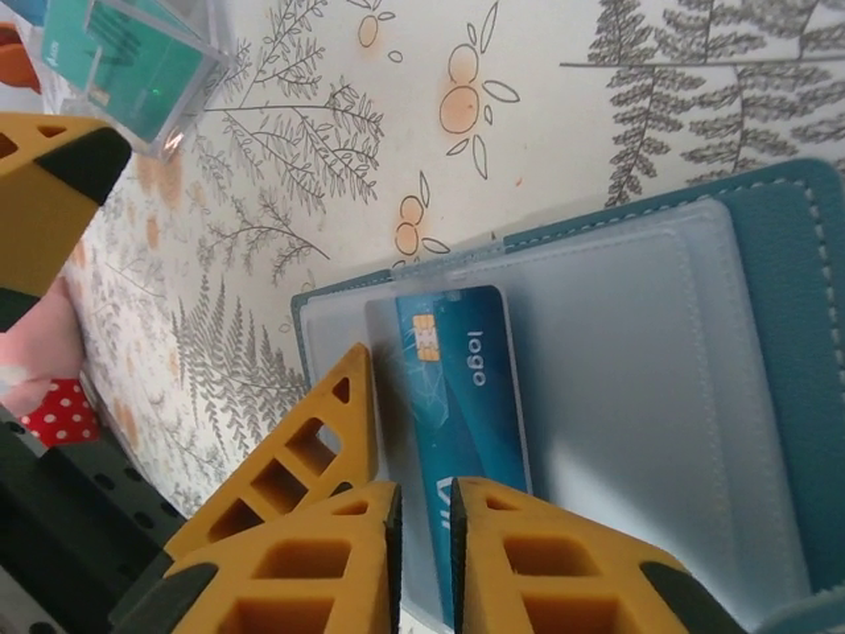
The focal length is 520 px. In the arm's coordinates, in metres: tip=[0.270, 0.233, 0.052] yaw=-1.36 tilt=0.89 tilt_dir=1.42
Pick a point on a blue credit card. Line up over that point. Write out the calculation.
Blue credit card: at (462, 396)
Going straight down, the gripper lands at: (507, 467)
Gap right in the image ~ -0.008 m
Gap up in the image ~ 0.014 m
Image right, in the arm's axes = (cos(yaw), sin(yaw)) = (cos(-1.36), sin(-1.36)) = (0.209, -0.978)
Image up, in the arm's axes = (-sin(yaw), cos(yaw)) = (0.978, 0.209)
Move = gap right * image right + gap up * image up = -0.008 * (0.209, -0.978) + 0.014 * (0.978, 0.209) = (0.012, 0.011) m
Target = tip + move = (0.270, 0.233) + (0.012, 0.011) = (0.282, 0.244) m
Length of the move = sqrt(0.012**2 + 0.011**2) = 0.016 m
Lined up before the move (within 0.02 m)? 0.016 < 0.02, so yes
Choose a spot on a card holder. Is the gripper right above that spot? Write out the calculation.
Card holder: at (779, 396)
Going straight down, the gripper lands at: (507, 467)
Gap right in the image ~ 0.043 m
Gap up in the image ~ 0.024 m
Image right, in the arm's axes = (cos(yaw), sin(yaw)) = (cos(-1.36), sin(-1.36)) = (0.209, -0.978)
Image up, in the arm's axes = (-sin(yaw), cos(yaw)) = (0.978, 0.209)
Move = gap right * image right + gap up * image up = 0.043 * (0.209, -0.978) + 0.024 * (0.978, 0.209) = (0.032, -0.037) m
Target = tip + move = (0.270, 0.233) + (0.032, -0.037) = (0.302, 0.196) m
Length of the move = sqrt(0.032**2 + (-0.037)**2) = 0.049 m
Lined up (within 0.02 m)? 0.049 >= 0.02, so no
